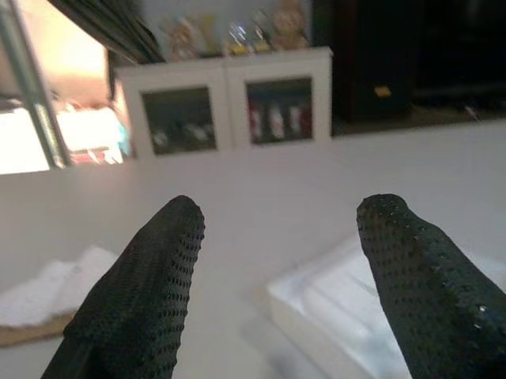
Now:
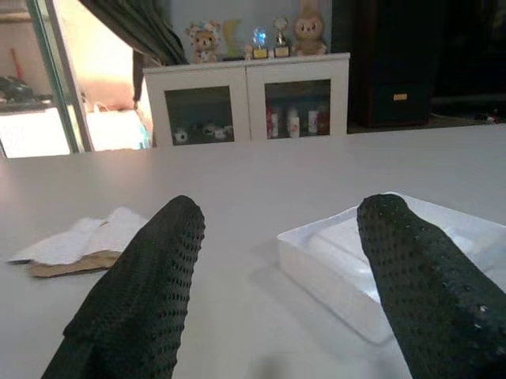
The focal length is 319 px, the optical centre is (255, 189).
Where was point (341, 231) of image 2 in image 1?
[336, 280]
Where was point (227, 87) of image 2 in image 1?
[206, 86]
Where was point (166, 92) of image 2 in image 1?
[143, 95]
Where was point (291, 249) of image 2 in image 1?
[283, 305]
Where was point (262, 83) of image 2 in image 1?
[242, 81]
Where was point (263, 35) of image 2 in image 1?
[241, 29]
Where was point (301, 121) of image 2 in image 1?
[284, 118]
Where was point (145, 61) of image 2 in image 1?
[119, 61]
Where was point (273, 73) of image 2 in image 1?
[253, 70]
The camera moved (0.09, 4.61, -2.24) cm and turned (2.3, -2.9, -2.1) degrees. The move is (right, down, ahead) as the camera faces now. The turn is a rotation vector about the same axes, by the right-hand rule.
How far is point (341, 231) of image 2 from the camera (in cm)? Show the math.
In image 1: (336, 280)
Lens distortion: small
Without the rotation = (336, 280) rotated by (-2.3, 2.9, 2.1) degrees = (351, 299)
Parallax in y = 299 − 231 = 68 px
Pixels from centre = 299 − 189 = 110 px
Depth = (focal length × move down − pixels from centre × move ahead) / parallax = (319 × 4.61 − 110 × (-2.24)) / 68 = (1470.59 − (-246.4)) / 68 = 1716.99 / 68 = 25.2 cm
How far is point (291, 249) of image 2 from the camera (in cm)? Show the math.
In image 1: (283, 305)
Lens distortion: small
Without the rotation = (283, 305) rotated by (-2.3, 2.9, 2.1) degrees = (295, 322)
Parallax in y = 322 − 249 = 73 px
Pixels from centre = 322 − 189 = 133 px
Depth = (focal length × move down − pixels from centre × move ahead) / parallax = (319 × 4.61 − 133 × (-2.24)) / 73 = (1470.59 − (-297.92)) / 73 = 1768.51 / 73 = 24.2 cm
